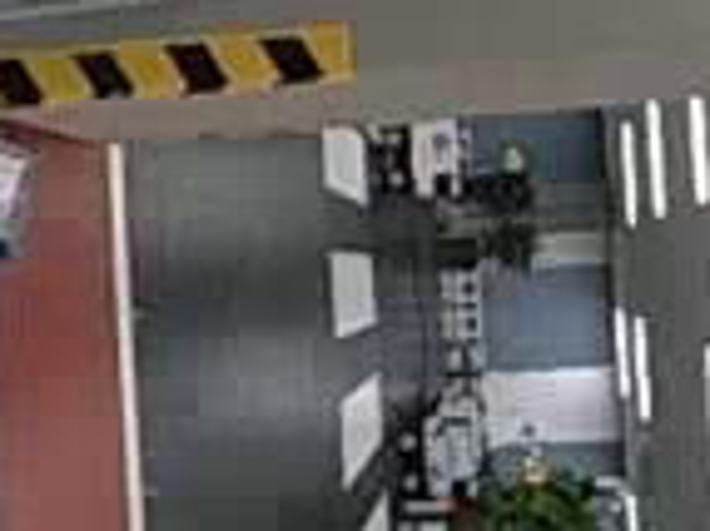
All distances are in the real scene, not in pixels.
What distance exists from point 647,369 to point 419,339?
2.025 m

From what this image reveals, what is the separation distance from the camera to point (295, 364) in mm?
5417

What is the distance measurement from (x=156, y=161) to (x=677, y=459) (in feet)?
19.301

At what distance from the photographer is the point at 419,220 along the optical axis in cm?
921.7

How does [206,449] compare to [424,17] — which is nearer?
[424,17]

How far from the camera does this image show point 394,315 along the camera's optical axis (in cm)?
898.7

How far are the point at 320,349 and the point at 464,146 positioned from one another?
11.590ft

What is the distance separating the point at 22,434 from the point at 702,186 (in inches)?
260.45

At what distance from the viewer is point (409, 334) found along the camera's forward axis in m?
9.240

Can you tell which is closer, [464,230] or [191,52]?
[191,52]

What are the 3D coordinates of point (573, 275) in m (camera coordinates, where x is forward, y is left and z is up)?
(9.044, -1.843, -0.081)

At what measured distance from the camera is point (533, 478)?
8983mm

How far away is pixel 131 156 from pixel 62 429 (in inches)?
37.67

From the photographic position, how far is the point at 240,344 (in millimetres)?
4347

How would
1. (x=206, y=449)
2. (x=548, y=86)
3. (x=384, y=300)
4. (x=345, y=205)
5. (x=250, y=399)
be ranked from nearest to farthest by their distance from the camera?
(x=548, y=86) → (x=206, y=449) → (x=250, y=399) → (x=345, y=205) → (x=384, y=300)

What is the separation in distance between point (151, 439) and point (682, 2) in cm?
205.4

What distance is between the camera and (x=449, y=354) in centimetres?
920.3

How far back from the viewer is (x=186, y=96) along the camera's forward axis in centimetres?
214.7

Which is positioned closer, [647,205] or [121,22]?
[121,22]

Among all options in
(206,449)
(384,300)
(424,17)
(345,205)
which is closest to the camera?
(424,17)

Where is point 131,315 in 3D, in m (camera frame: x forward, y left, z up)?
(3.166, 0.652, -0.144)

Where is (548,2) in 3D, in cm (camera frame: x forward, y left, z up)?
(197.8, -35.9, 48.8)

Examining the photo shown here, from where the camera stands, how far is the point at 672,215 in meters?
8.102
